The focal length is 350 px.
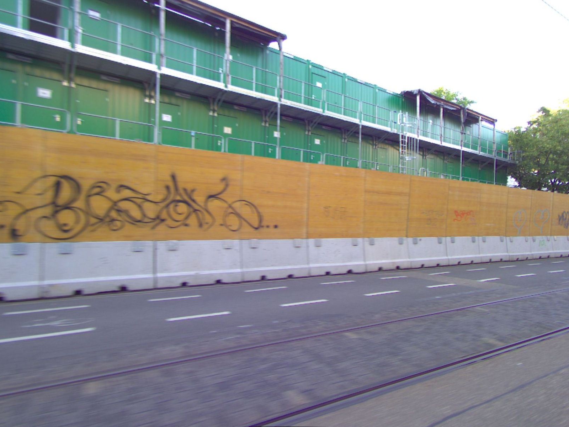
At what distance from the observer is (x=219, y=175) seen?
8334 mm

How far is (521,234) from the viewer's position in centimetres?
1564

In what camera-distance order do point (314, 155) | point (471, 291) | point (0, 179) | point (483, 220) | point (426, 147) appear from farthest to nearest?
point (426, 147)
point (314, 155)
point (483, 220)
point (471, 291)
point (0, 179)

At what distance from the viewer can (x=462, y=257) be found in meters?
13.1

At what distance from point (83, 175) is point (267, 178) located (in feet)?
13.4

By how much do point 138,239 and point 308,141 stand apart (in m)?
11.1

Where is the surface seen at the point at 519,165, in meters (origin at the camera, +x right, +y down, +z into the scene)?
(19.11, -3.75, 28.40)

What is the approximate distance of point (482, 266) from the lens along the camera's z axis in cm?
1190

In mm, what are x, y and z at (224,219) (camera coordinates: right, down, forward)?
(-1431, 138, 8438)

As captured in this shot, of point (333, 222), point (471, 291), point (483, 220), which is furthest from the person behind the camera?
point (483, 220)

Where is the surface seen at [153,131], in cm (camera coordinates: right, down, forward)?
(-444, -267, 1187)

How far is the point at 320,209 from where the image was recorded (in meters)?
9.90

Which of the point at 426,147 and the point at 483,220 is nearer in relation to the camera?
the point at 483,220

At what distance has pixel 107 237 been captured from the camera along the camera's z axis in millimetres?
7191

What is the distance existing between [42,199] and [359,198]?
7.90 m

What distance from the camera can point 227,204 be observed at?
8.49m

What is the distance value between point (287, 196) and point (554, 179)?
27915 mm

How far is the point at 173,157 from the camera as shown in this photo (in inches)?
307

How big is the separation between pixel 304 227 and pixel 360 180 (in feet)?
7.79

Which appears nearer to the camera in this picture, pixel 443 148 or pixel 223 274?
pixel 223 274

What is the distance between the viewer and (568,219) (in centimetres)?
1796

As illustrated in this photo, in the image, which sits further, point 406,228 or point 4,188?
point 406,228

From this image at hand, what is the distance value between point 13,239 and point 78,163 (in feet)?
5.59
